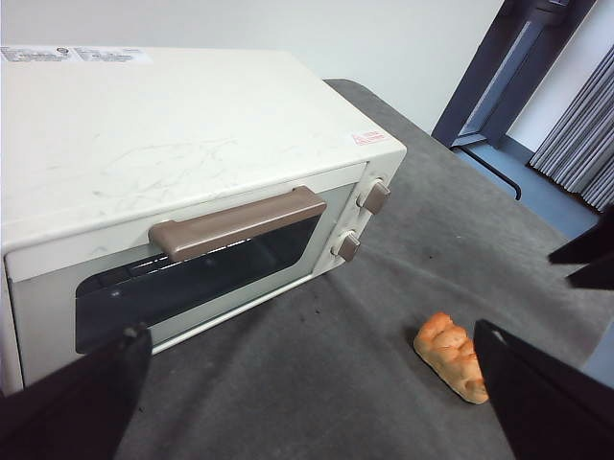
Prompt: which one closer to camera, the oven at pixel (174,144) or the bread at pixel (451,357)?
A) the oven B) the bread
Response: A

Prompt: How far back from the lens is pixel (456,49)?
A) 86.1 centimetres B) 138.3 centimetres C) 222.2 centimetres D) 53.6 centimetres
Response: B

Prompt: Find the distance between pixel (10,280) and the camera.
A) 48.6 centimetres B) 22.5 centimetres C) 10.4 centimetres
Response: B

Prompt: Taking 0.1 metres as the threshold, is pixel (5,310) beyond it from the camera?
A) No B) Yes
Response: B

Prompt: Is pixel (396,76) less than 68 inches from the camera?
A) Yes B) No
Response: A

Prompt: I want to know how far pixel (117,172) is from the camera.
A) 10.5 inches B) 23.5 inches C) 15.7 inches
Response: A

